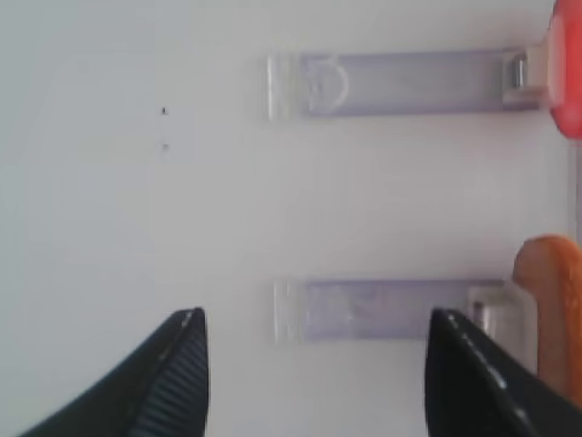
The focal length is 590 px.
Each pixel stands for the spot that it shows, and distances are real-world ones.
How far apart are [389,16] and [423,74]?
1.47 inches

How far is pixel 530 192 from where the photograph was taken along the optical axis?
1.062ft

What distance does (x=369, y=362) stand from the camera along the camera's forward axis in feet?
1.119

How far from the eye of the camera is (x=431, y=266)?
0.333 m

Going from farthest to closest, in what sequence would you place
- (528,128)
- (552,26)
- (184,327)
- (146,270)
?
1. (146,270)
2. (528,128)
3. (552,26)
4. (184,327)

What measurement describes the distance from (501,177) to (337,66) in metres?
0.110

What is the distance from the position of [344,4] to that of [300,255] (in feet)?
0.471

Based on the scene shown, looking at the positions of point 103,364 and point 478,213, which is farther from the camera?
point 103,364

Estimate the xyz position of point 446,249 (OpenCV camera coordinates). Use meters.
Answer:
(0.087, 0.017, 0.331)

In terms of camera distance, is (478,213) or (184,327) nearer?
(184,327)

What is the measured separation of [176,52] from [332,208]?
4.97 inches

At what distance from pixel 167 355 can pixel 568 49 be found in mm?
245

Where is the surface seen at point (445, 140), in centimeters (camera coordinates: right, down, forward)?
(8.6, -4.4, 32.7)

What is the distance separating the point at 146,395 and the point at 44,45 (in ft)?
1.037

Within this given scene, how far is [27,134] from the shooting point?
354mm

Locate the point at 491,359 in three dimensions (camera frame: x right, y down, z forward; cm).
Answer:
(3.2, 2.2, 9.4)

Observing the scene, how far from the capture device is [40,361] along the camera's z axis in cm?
36.2

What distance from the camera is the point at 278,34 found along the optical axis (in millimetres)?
333

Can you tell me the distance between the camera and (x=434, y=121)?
0.327m

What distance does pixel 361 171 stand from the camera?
1.095ft

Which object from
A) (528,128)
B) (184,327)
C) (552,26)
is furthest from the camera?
(528,128)

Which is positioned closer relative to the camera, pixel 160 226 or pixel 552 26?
pixel 552 26

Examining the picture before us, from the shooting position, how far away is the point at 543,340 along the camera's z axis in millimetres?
266
